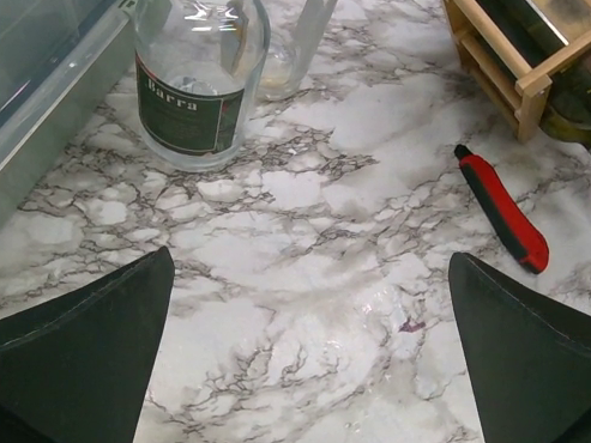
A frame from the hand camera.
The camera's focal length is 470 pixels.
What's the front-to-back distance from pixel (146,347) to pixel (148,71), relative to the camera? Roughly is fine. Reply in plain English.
The depth of pixel (148,71) minus the depth of pixel (146,347) comes out to 19 centimetres.
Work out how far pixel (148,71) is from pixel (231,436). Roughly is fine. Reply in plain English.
The straight-line distance between pixel (148,71) and pixel (231,436) is 26 centimetres.
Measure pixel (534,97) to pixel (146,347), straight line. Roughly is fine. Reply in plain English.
A string stretched from pixel (534,97) to pixel (146,347) would measure 34 centimetres.
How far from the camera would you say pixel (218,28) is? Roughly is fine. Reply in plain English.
Pixel (218,28) has a depth from the camera of 31 centimetres.
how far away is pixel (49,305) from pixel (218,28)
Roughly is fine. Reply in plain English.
The 3D distance between pixel (218,28) and pixel (49,305) comes to 25 centimetres.
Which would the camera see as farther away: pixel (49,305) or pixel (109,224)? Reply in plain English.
Seen from the camera, of pixel (49,305) and pixel (109,224) the further one is pixel (109,224).
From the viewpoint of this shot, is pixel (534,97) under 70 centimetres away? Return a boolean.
True
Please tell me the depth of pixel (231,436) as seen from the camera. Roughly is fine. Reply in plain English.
Relative to the camera, pixel (231,436) sits at a depth of 35 centimetres.
